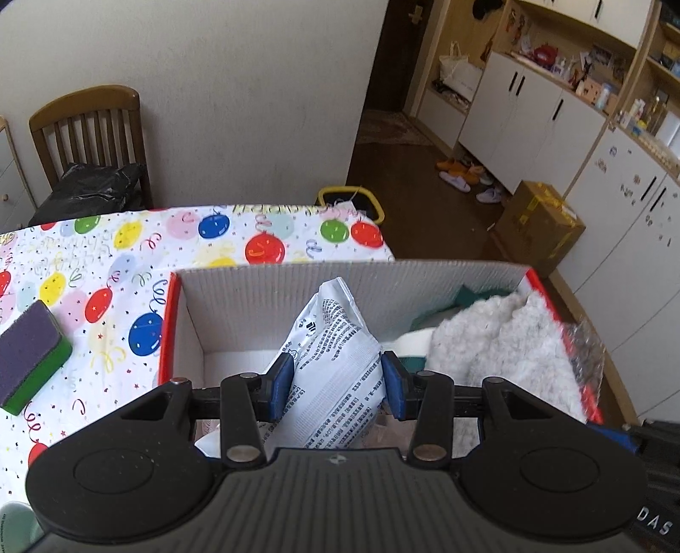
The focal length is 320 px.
is the balloon-print tablecloth at (128, 247) more distant from the lens than the white printed pouch at (332, 366)
(Y/N) Y
The open cardboard box at (298, 294) and the balloon-print tablecloth at (128, 247): distance? ~23.8cm
Figure out whether the spot at (224, 255) or the open cardboard box at (298, 294) is nearer the camera. That would be the open cardboard box at (298, 294).
How much is the distance from the white printed pouch at (332, 366) to the spot at (448, 427)? roughly 6.8cm
Say which is more distant from the camera: the spot at (542, 496) or the spot at (448, 427). The spot at (448, 427), it's more distant.
Guess how far the spot at (120, 313) is from the lens. 25.8cm or so.
Between the spot at (599, 297) and the spot at (223, 95), which is nearer the lens? Should be the spot at (223, 95).
So how far away from us is the spot at (541, 49) in this picture? Approximately 137.3cm.
